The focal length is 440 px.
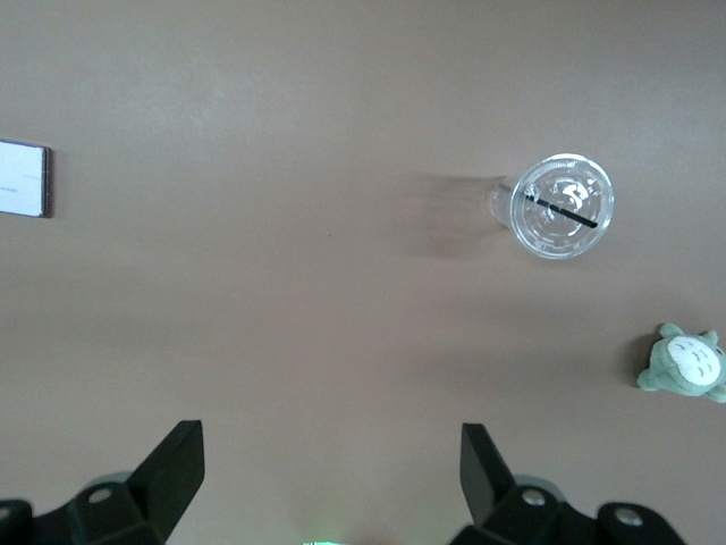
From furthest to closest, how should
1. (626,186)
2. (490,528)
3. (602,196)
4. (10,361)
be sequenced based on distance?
(10,361) → (626,186) → (602,196) → (490,528)

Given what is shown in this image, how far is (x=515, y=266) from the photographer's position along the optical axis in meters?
0.568

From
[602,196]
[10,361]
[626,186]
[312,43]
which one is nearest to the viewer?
[602,196]

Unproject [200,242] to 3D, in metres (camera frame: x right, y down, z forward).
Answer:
(-0.212, -0.041, 0.560)

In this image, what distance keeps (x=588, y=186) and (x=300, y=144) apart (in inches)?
12.79

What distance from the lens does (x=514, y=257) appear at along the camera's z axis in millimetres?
566

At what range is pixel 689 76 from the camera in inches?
20.50

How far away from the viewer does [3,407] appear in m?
0.605

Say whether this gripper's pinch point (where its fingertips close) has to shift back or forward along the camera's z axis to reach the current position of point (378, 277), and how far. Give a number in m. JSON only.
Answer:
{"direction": "forward", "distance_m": 0.406}

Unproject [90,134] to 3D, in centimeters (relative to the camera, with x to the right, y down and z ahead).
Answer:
(-33.8, -17.1, 53.3)

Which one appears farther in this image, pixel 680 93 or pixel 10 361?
pixel 10 361

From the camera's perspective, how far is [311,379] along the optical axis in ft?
1.964

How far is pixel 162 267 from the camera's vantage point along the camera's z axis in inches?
22.30

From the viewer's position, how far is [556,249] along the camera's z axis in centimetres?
42.1

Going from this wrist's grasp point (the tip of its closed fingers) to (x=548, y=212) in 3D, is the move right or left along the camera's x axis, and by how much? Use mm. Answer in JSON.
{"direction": "right", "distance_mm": 186}

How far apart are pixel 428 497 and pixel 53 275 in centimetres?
59.9

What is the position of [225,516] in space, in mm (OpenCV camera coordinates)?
(-208, 357, 642)

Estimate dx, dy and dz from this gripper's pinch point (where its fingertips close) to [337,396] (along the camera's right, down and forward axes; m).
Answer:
(-0.028, 0.109, 0.440)

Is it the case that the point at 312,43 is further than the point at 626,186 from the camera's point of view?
No

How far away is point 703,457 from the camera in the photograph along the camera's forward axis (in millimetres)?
624

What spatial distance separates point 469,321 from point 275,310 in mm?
257

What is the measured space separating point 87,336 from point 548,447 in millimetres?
655

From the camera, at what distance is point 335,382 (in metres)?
0.599

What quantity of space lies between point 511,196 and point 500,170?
0.479 feet

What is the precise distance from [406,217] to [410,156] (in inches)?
2.96

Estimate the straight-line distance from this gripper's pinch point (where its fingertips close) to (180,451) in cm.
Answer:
5.6

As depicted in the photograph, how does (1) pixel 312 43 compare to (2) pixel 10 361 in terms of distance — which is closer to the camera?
(1) pixel 312 43
